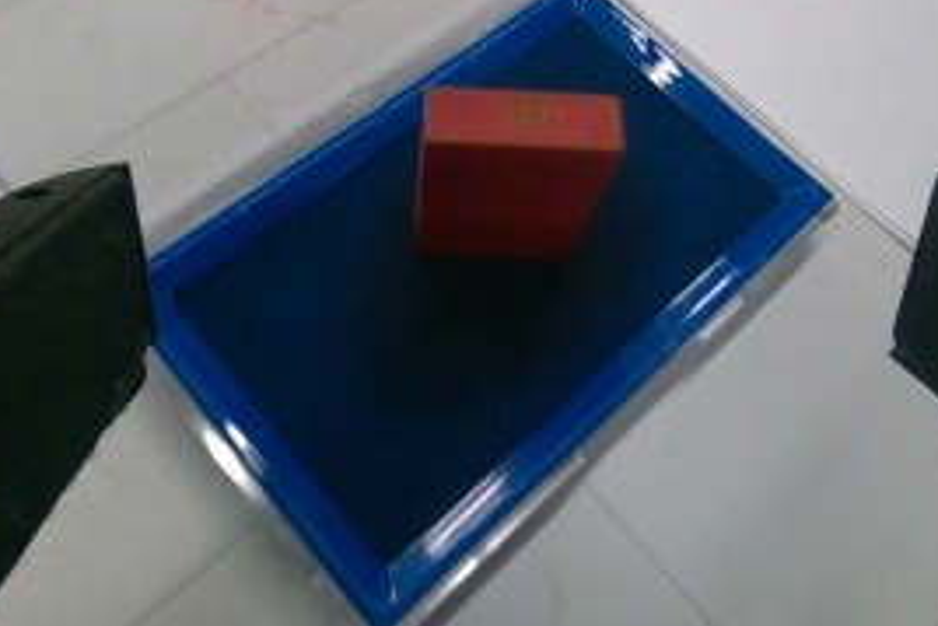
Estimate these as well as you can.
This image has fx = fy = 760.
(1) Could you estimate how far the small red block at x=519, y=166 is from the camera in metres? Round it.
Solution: Roughly 0.13 meters.
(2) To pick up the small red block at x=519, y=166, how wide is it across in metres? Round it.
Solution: Roughly 0.03 meters.
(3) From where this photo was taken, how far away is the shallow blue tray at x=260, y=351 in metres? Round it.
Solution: Roughly 0.15 meters.
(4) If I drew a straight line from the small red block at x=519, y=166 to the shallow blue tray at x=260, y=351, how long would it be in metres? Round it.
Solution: Roughly 0.06 meters.
